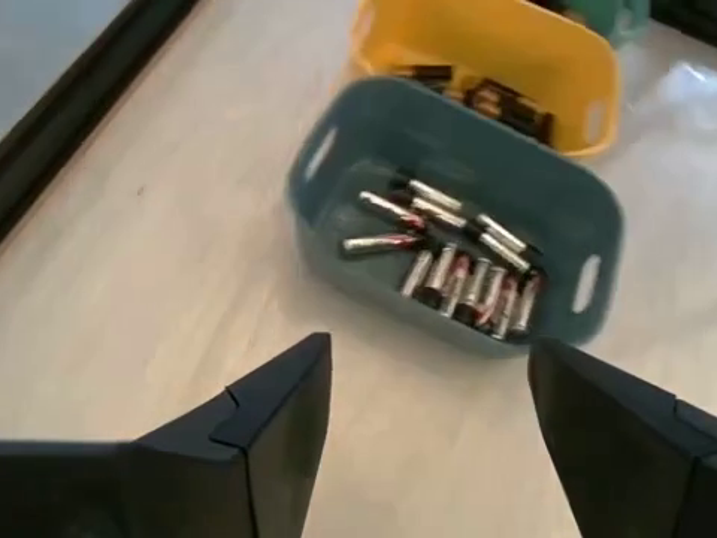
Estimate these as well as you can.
Prompt: To centre the yellow plastic tray seen at (508, 42), which direction would be counterproductive to pan, left or right?
Response: left

Prompt: Would shoving the yellow plastic tray seen at (508, 42) leftward bring it closer to the middle of the picture?
Response: yes

